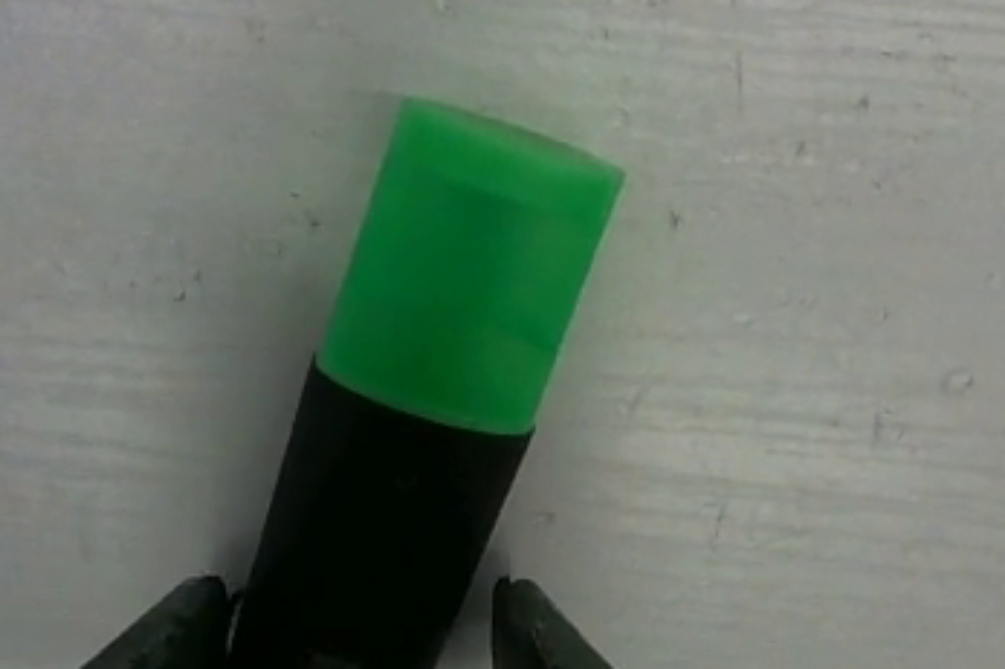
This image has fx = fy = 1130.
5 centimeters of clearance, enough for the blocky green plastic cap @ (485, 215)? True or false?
true
